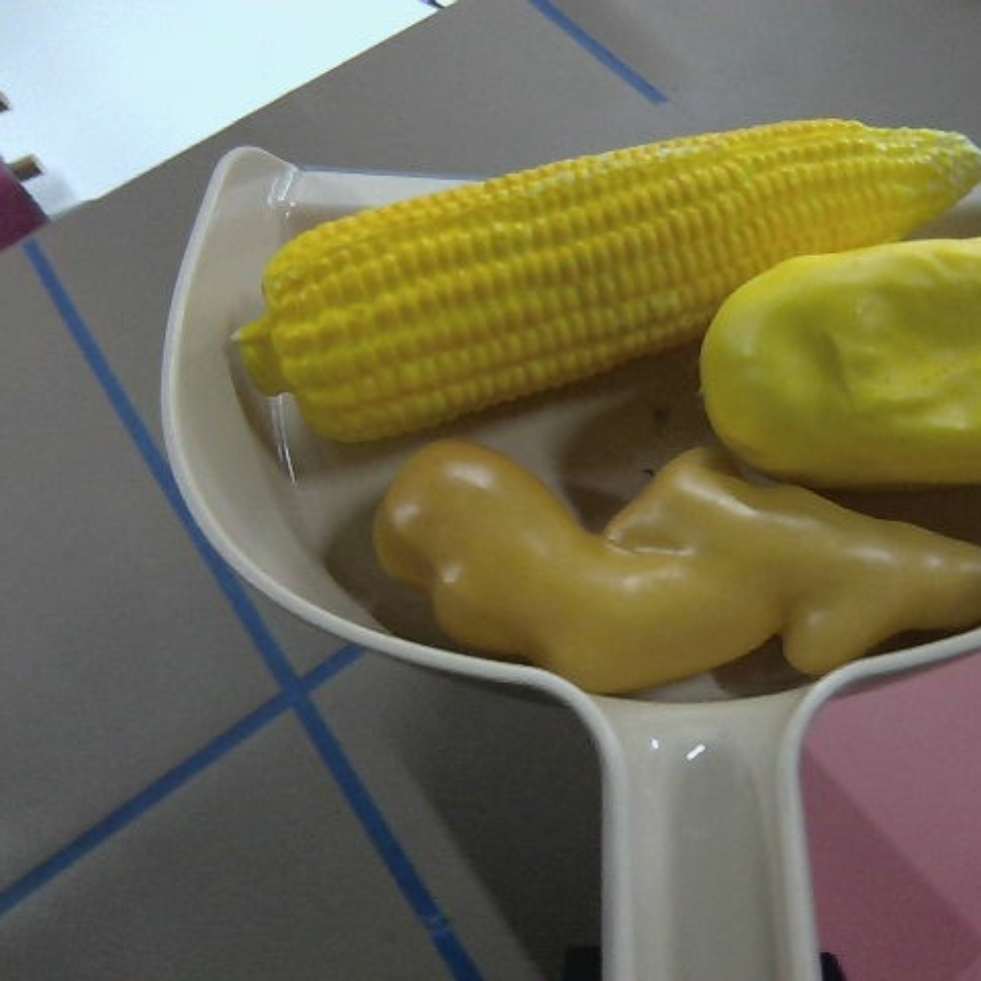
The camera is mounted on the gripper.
Input: Which has the larger distance to the camera, the corn or the glossy dustpan?
Output: The corn is the farther one.
Input: how far the corn at (422, 311) from the glossy dustpan at (704, 849)
Output: I get 12.1 centimetres.
Input: Ignore everything else; how wide is the corn?
Output: 4.5 centimetres wide.
Input: Let me know the length of the corn.
Output: I'd say 17.8 centimetres.
